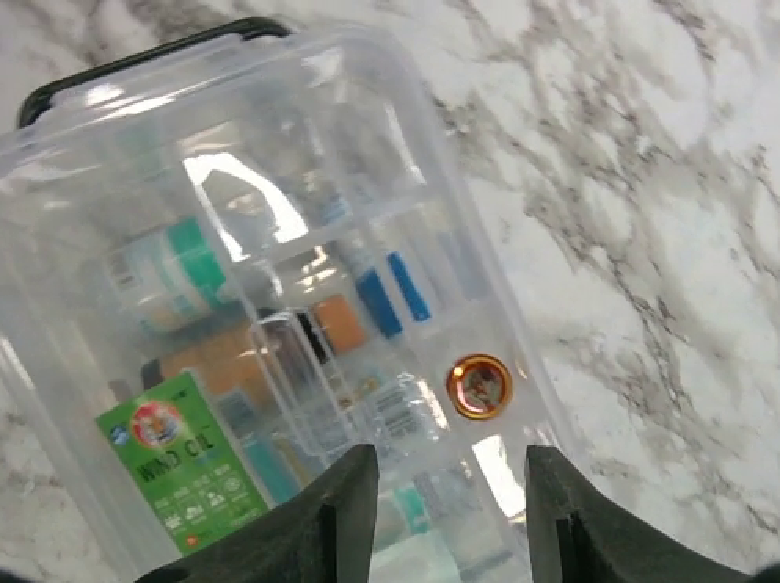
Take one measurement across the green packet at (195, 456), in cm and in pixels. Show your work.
Real span ≈ 3.1 cm
Endpoints: (140, 489), (226, 438)
Apparent span = √((226 − 140)² + (489 − 438)²) = 100 px
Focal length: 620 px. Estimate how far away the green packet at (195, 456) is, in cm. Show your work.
Distance = focal length × real span / apparent span = 620 × 3.1 / 100 = 19.2 cm
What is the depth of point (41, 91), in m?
0.222
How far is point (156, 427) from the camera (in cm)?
19.9
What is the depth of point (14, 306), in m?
0.197
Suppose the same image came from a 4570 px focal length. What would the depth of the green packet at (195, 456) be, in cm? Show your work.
Distance = focal length × real span / apparent span = 4570 × 3.1 / 100 = 141.7 cm
